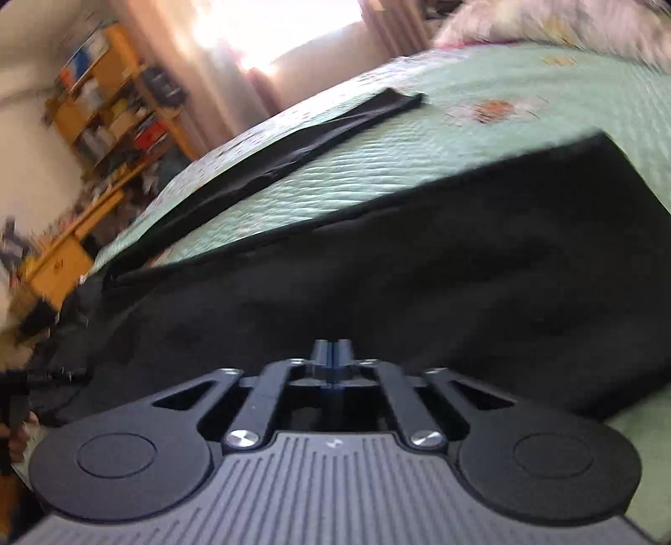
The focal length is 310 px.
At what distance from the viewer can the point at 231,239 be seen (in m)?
0.352

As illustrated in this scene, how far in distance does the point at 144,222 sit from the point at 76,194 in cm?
188.2

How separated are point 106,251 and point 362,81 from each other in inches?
45.61

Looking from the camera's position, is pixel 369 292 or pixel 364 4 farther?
pixel 364 4

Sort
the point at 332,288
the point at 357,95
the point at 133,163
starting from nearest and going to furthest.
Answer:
the point at 332,288
the point at 357,95
the point at 133,163

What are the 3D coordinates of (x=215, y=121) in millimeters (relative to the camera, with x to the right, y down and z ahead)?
(-922, -1176, 2140)

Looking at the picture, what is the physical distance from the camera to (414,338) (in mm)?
147

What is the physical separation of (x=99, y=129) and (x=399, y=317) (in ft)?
9.327

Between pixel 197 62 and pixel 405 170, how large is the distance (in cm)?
249.1

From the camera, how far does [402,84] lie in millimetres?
653

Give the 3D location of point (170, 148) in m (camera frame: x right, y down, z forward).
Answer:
(-1.253, -0.947, 2.054)

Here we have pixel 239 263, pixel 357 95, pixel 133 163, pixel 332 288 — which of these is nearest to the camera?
pixel 332 288

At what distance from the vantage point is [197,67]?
6.219 feet

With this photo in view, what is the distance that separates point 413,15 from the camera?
1.660 meters

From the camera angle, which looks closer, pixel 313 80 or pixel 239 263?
pixel 239 263

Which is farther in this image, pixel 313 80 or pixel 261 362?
pixel 313 80

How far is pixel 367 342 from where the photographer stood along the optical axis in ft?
0.518

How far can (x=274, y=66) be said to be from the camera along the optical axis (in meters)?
2.013

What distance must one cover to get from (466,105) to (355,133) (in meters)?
0.175

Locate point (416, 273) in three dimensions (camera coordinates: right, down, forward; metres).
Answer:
(0.045, 0.001, 0.170)

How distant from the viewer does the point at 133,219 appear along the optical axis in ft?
6.889

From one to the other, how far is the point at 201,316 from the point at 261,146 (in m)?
0.733

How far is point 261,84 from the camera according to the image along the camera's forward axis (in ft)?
6.806
